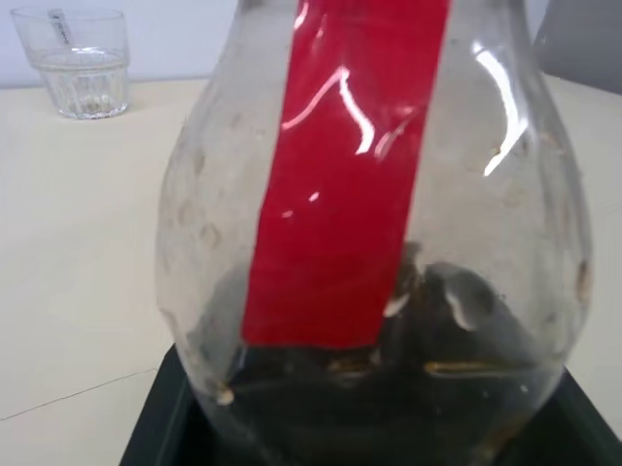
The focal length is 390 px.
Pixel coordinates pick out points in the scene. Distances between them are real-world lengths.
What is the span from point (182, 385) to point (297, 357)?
21 millimetres

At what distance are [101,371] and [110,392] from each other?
1.1 cm

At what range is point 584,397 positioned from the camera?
0.061 meters

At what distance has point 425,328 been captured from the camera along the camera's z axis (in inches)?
3.30

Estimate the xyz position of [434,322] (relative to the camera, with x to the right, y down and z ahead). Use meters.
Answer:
(0.029, 0.020, 0.087)

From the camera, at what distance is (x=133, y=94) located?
0.415m

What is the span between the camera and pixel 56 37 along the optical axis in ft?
1.060

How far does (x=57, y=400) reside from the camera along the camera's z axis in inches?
5.31

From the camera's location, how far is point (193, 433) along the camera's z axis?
6.0 centimetres

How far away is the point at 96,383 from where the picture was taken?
0.141 metres

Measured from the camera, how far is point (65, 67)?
1.082ft

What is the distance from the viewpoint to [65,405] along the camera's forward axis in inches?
5.25

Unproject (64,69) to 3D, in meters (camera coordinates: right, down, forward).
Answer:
(-0.215, -0.147, 0.330)

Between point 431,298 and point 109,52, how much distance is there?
372mm

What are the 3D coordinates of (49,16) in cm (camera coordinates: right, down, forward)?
(-24.9, -21.2, 36.0)

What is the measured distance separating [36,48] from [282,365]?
384 mm

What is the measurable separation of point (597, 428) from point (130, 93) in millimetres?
471
